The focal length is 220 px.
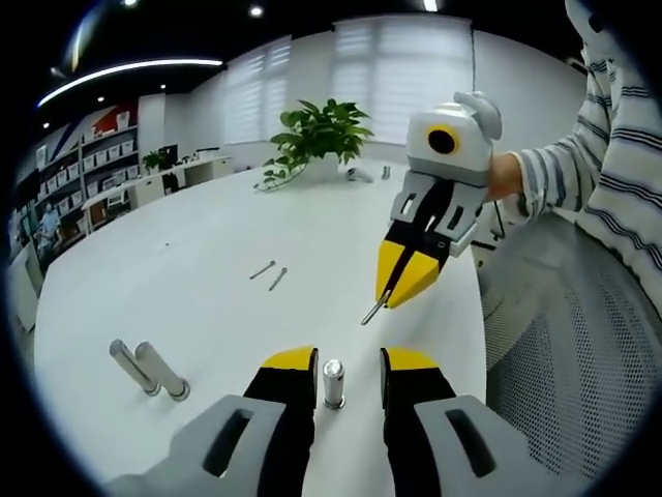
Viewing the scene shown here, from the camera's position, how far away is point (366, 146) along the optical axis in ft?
7.68

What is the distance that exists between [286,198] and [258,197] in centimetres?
10.0

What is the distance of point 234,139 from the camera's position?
10.151ft

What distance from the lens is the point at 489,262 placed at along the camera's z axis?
1.084ft

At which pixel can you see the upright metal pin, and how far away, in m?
(333,381), 0.123 m

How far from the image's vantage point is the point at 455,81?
159.5cm

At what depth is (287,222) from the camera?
47.9 cm

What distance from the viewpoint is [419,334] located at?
22.4 cm

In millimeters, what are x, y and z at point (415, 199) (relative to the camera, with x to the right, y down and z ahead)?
(60, -48, 182)

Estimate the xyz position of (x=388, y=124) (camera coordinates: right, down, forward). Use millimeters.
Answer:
(472, -1448, 2135)

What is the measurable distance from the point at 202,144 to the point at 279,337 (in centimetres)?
503.3

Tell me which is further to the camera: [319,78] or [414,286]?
[319,78]

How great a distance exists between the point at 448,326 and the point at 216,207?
65.6 centimetres

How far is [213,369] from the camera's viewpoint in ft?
0.53

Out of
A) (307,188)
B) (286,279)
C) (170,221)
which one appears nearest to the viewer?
(286,279)

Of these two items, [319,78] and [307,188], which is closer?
[307,188]

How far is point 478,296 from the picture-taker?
28.3 cm
